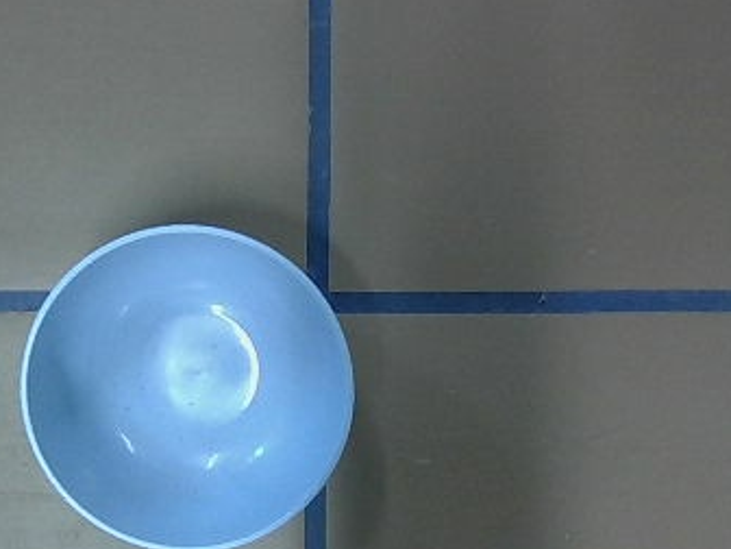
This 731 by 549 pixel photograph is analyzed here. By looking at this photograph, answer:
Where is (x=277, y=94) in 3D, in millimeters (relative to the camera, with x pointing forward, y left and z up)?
(452, 39, 79)

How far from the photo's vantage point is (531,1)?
0.455m

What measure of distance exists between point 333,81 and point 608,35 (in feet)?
0.394

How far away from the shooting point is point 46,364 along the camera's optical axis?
16.03 inches

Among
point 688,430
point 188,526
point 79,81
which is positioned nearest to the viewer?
point 188,526

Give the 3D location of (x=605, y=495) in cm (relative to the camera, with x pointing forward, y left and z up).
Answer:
(47.5, -11.2, -10.3)

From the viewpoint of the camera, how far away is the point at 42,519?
0.462 metres

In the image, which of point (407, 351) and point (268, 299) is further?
point (407, 351)

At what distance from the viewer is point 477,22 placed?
0.455 m

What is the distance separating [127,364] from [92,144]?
10.0 cm

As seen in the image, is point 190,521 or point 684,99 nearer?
point 190,521

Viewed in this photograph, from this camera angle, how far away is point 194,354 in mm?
451

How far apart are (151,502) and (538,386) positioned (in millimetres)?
183

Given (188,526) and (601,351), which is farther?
(601,351)

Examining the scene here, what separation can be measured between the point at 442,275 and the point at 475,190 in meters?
0.040

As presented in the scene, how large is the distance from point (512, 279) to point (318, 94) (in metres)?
0.120

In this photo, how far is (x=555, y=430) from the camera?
1.547 ft

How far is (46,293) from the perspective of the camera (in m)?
0.454

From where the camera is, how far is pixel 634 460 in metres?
0.475

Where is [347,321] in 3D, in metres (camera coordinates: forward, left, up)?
(0.465, 0.009, -0.022)

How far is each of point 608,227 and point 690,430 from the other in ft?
0.334

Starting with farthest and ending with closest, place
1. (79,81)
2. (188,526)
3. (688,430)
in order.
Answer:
1. (688,430)
2. (79,81)
3. (188,526)

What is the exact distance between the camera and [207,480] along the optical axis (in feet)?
1.453
